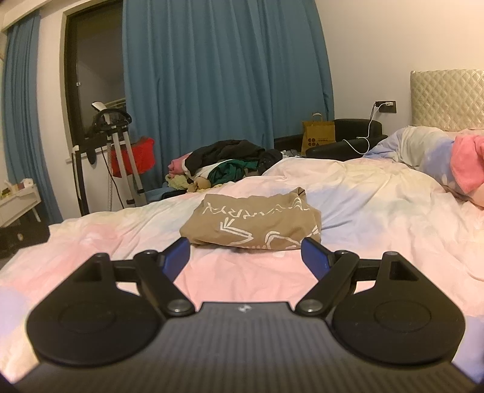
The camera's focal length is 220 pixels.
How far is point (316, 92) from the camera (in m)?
1.85
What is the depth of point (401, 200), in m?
0.48
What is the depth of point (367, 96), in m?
1.47
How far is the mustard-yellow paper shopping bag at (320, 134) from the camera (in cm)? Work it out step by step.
Physical size ≈ 24.7 cm
Endpoints: (303, 134), (335, 134)
Size in pixels = 335 − 303 = 32 px
Depth = focal length × physical size ÷ size in pixels = 220 × 24.7 ÷ 32 = 169.8 cm
